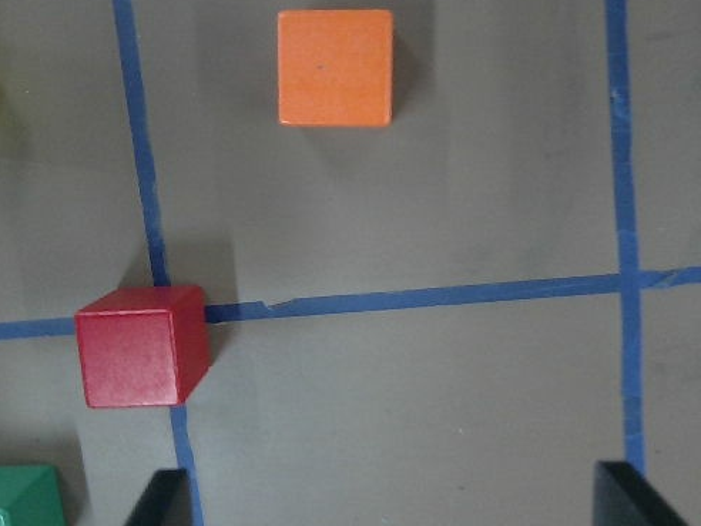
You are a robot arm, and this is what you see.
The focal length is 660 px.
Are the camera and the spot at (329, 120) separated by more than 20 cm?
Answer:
yes
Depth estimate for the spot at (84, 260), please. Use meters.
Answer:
about 0.358 m
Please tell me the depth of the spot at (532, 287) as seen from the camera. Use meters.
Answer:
about 0.345 m
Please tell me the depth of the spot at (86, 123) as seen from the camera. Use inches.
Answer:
about 13.5 in
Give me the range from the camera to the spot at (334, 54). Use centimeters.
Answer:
about 28.1 cm
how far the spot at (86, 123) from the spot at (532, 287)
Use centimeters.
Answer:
about 24.7 cm
